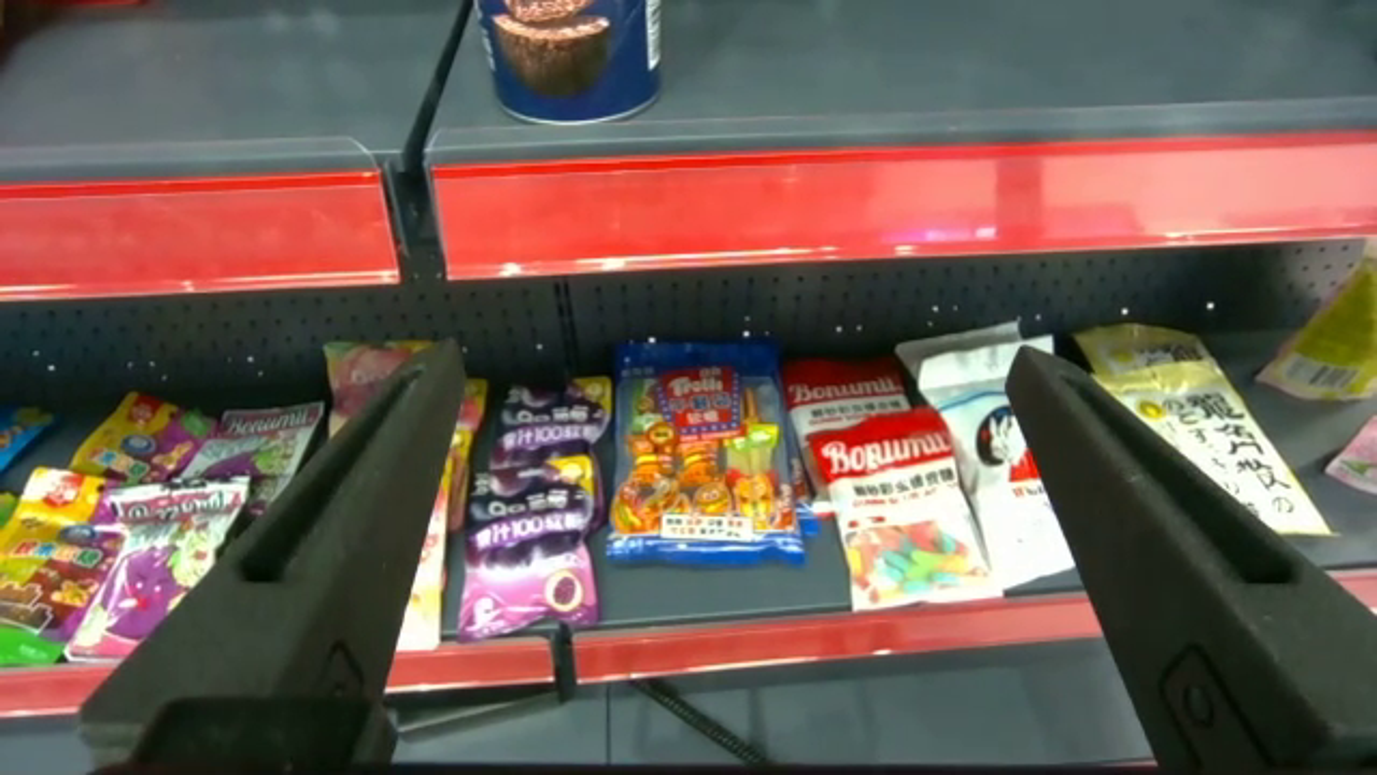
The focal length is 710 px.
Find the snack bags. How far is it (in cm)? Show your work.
Position in the image: (698, 451)
Edges: (614, 453), (790, 453)
Span in pixels = 790 - 614 = 176 px
True span ≈ 15.5 cm
Depth = focal length · true span / span in pixels = 710 · 15.5 / 176 = 62.5 cm
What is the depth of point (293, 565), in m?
0.085
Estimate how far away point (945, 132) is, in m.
0.253
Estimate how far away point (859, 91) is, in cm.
27.6
